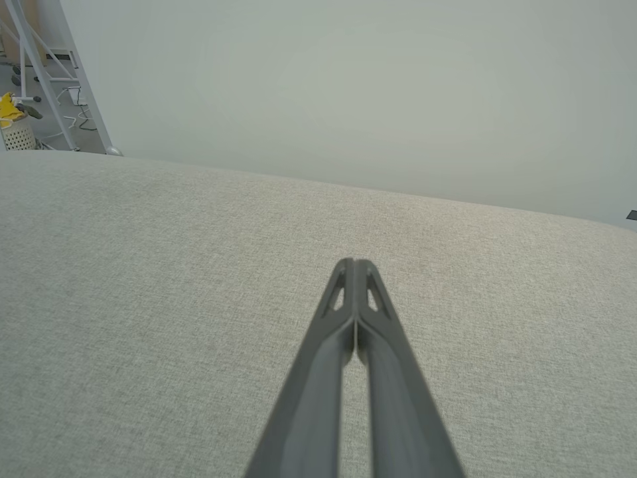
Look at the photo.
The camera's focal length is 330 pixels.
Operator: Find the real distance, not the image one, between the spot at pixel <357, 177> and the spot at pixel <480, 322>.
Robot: 46.5 cm
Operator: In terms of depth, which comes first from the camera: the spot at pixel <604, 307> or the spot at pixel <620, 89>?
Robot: the spot at pixel <604, 307>
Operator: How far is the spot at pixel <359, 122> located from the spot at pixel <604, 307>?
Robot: 47.5 cm
